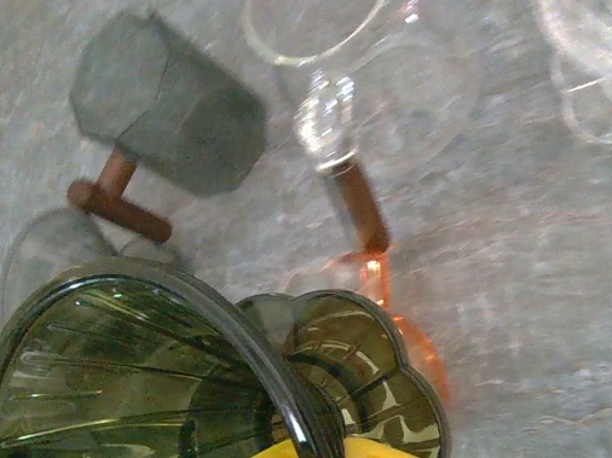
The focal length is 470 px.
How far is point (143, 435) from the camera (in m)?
0.144
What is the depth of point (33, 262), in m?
0.327
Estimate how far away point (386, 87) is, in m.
0.310
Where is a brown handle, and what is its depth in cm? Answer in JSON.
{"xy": [87, 197], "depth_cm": 28.0}
